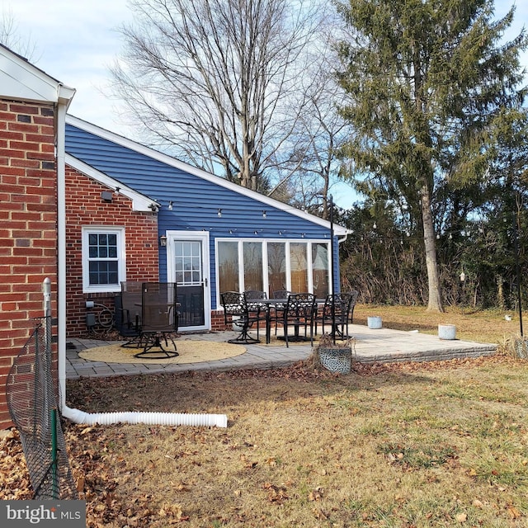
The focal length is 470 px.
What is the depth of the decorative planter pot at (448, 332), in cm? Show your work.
Edge pixels: (437, 332), (456, 332)
Physical size ≈ 33.6 cm
Size in pixels = 456 - 437 = 19 px
Depth = focal length × physical size / size in pixels = 470 × 33.6 / 19 = 831.2 cm
